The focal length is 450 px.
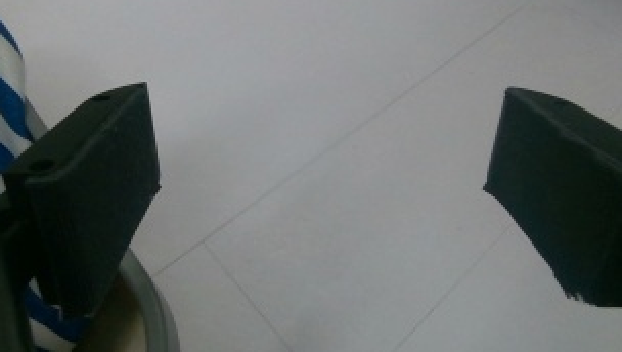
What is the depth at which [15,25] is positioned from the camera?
0.921ft

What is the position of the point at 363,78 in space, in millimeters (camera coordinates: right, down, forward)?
(32, -60, 273)

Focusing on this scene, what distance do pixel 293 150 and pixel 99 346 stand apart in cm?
12.8

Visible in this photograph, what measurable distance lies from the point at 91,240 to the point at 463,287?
0.567ft

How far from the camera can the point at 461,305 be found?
201mm

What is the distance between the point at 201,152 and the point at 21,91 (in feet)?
0.356

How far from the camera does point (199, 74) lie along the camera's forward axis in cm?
26.6

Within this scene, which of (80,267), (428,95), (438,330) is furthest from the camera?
(428,95)

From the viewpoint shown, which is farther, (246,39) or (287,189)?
(246,39)

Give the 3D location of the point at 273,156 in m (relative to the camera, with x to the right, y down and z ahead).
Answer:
(-0.020, -0.011, 0.238)

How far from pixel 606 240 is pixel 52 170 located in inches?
3.59

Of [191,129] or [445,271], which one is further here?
[191,129]

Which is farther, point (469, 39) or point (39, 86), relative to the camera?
point (469, 39)

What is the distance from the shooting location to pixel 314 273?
0.671ft

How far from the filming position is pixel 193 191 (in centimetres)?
22.2

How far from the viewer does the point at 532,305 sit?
0.204 metres

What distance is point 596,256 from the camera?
7.8 cm

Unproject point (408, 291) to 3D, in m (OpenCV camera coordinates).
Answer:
(0.043, 0.051, 0.203)

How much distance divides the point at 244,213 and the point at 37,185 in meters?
0.153

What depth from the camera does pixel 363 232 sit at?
217 mm

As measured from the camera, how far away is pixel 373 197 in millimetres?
228

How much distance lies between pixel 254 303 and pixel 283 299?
0.013 metres

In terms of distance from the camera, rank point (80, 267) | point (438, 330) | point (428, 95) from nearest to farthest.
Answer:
point (80, 267)
point (438, 330)
point (428, 95)
